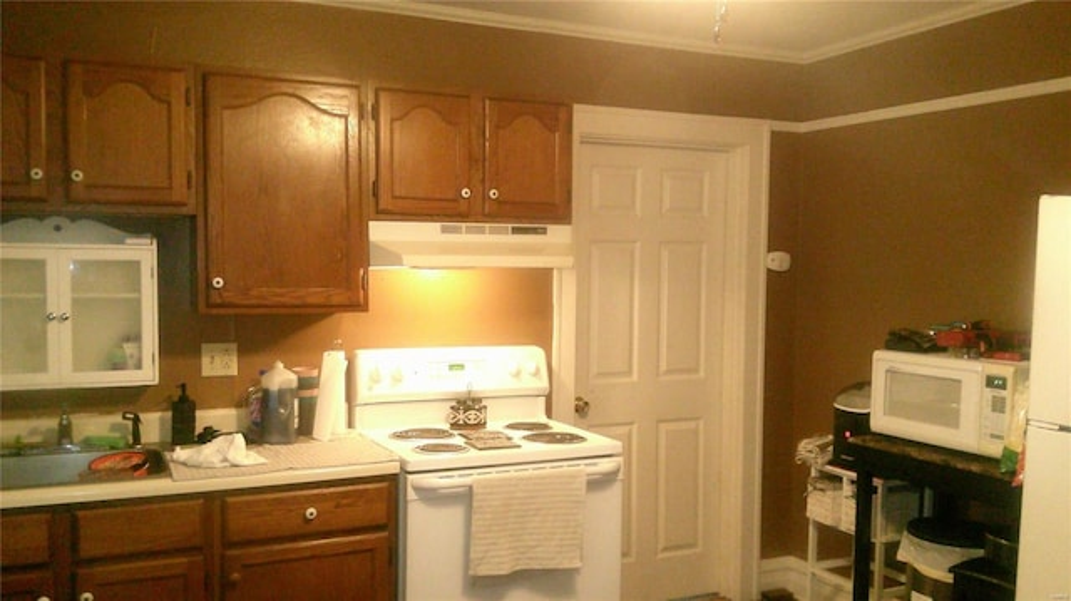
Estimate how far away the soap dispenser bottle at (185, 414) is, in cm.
296.9
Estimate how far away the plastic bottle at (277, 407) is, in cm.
297.7
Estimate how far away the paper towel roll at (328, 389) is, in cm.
310.2
